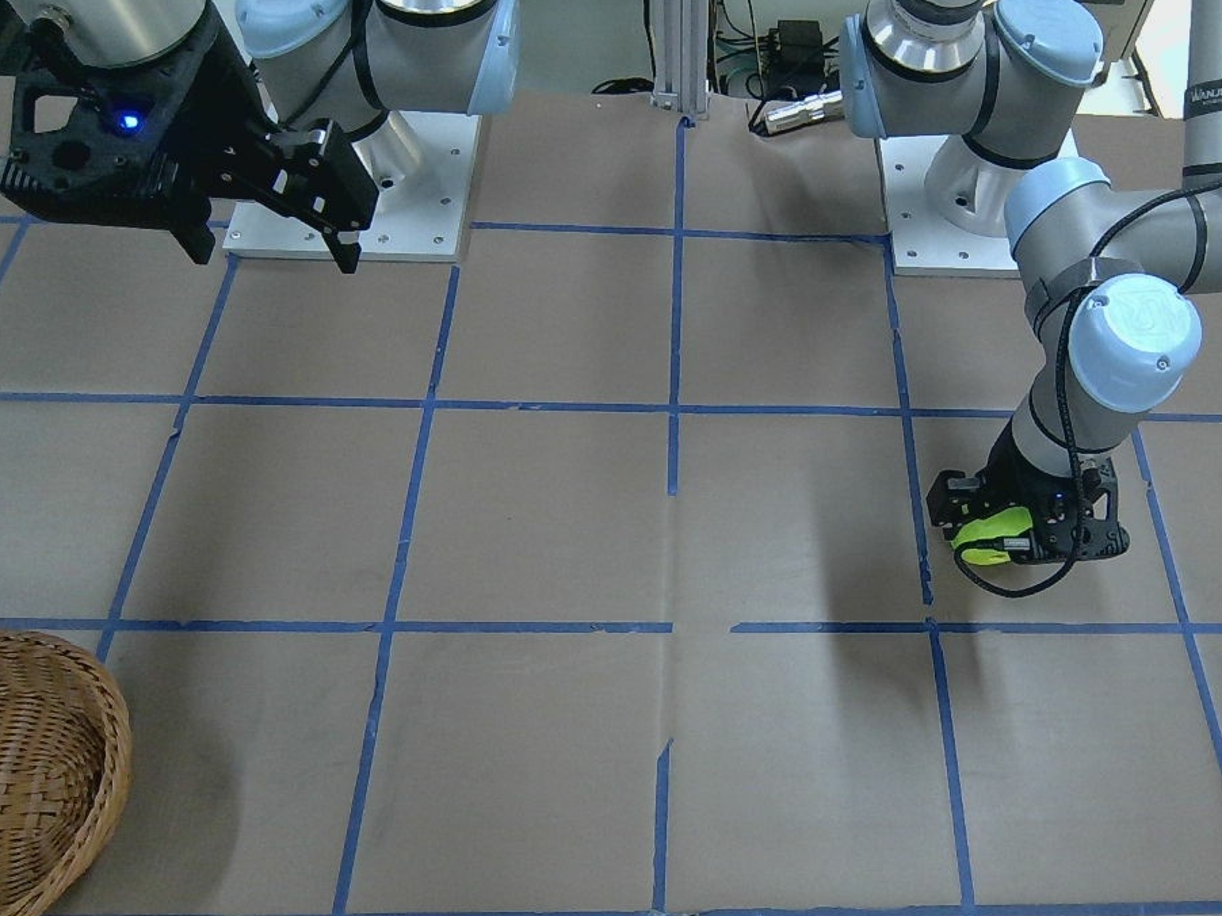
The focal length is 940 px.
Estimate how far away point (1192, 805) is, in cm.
79.7
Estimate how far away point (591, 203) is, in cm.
110.7
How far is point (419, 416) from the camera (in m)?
0.95
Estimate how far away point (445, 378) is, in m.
0.98
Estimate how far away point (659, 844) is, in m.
0.76
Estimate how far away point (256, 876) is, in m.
0.73
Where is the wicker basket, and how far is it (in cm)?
(4, 756), 75.0 cm
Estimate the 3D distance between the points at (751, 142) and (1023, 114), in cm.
34.3
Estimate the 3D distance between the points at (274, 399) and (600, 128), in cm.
51.1
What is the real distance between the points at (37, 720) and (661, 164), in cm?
83.8
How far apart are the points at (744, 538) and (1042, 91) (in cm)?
53.8
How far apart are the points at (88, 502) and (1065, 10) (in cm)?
105.8
